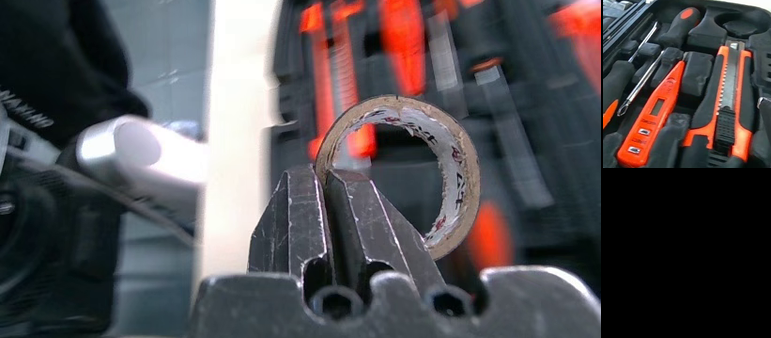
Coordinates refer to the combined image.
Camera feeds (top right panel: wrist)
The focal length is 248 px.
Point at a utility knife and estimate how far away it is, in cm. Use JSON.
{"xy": [726, 111], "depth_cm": 15.9}
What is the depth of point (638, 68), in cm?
20.9
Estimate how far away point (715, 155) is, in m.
0.14
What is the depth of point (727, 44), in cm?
23.2
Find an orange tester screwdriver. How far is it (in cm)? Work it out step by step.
Location: (651, 117)
Opposite edges: (643, 108), (666, 121)
Span in pixels = √((666 − 643)² + (121 − 108)²) = 26 px
Real span ≈ 1.8 cm
Depth = focal length × real span / span in pixels = 248 × 1.8 / 26 = 17.2 cm
